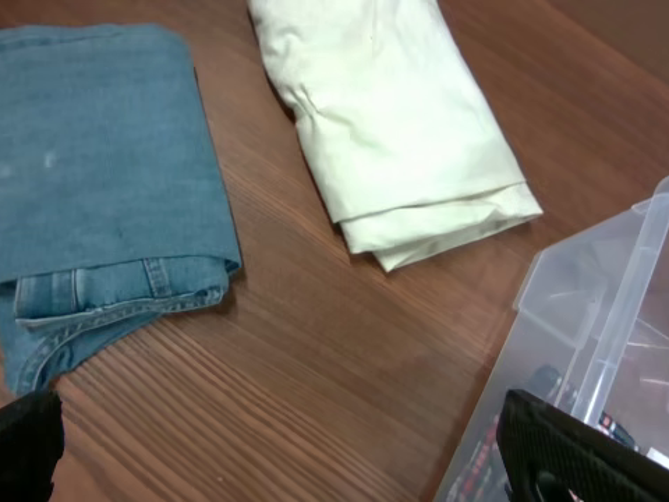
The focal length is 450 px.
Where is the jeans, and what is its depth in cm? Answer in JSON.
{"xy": [108, 250], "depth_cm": 30.6}
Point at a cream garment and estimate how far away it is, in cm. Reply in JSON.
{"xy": [409, 154], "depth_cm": 36.6}
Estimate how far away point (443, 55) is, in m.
0.40
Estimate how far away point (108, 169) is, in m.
0.32
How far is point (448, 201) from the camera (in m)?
0.37
